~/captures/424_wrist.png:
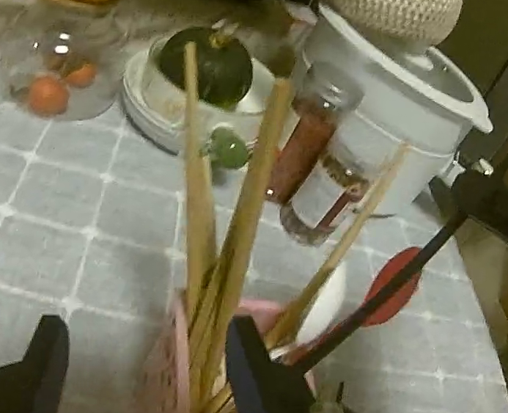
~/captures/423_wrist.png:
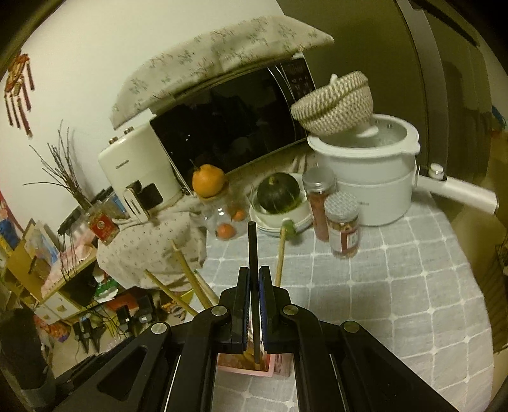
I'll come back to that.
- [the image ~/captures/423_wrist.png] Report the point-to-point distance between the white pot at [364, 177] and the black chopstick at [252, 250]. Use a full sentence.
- The distance from the white pot at [364, 177] to the black chopstick at [252, 250] is 259 mm.
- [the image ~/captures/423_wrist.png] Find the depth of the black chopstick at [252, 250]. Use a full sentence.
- The black chopstick at [252, 250] has a depth from the camera of 122 mm.
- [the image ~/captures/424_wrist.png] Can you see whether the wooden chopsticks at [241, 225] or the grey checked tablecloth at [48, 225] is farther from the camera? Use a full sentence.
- Between the grey checked tablecloth at [48, 225] and the wooden chopsticks at [241, 225], the one that lies farther from the camera is the grey checked tablecloth.
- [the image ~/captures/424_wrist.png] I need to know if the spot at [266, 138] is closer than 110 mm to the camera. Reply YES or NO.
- NO
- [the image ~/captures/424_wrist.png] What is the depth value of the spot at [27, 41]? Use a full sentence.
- The spot at [27, 41] lies at roughly 366 mm from the camera.
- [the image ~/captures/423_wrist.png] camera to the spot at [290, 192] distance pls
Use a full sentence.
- The range from the camera to the spot at [290, 192] is 411 mm.
